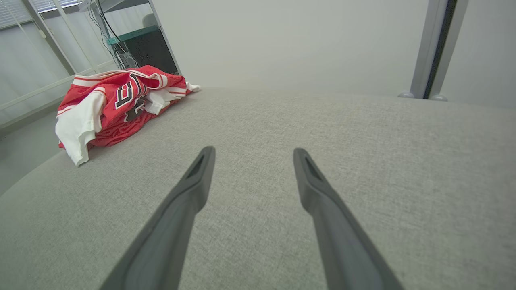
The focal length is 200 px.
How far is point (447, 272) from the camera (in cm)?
10.6
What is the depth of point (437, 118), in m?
0.225
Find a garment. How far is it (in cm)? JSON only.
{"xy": [105, 113], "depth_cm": 31.2}
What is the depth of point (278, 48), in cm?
65.0
